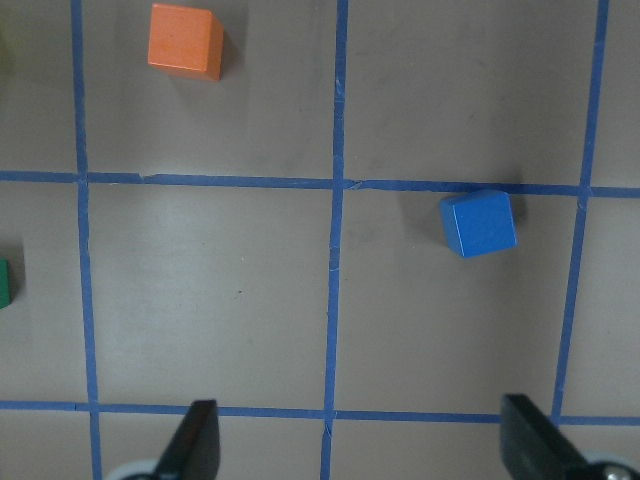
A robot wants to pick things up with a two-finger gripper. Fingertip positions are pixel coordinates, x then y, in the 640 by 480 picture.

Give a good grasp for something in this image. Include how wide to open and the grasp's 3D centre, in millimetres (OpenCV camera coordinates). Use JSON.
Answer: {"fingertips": [[472, 175], [476, 264]], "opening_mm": 84, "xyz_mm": [141, -18, 432]}

